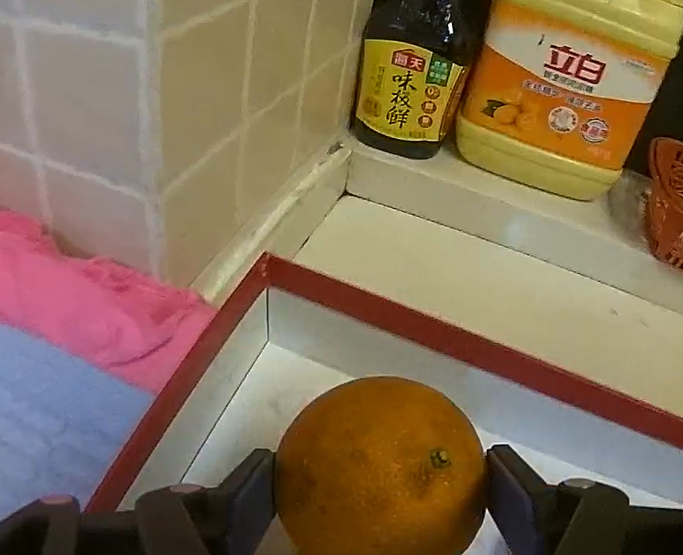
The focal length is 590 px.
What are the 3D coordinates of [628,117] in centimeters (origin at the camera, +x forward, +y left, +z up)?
(41.3, -22.1, 12.9)

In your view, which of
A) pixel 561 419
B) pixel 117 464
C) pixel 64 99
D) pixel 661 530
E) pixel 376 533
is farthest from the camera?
pixel 561 419

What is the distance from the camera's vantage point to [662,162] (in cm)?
45.9

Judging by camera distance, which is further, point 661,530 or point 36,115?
point 36,115

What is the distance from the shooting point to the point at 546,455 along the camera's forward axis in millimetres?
288

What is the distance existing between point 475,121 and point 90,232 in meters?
0.31

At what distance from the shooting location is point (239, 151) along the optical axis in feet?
1.06

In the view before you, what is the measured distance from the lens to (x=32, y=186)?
0.29 m

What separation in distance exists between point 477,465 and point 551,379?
140 mm

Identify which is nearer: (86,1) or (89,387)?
(86,1)

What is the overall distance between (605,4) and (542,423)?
298 millimetres

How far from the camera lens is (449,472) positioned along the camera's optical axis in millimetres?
121

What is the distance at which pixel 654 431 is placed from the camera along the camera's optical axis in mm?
243

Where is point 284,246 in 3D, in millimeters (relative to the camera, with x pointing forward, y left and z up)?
(423, 41, 22)

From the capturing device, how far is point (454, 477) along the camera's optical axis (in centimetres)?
12.2

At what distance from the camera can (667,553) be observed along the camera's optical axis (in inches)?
3.22

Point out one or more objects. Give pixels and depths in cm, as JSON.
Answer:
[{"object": "bottle", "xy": [418, 40], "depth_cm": 41.7}, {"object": "tiled wall", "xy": [21, 24], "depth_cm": 22.4}]

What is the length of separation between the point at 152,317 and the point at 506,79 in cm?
31.3
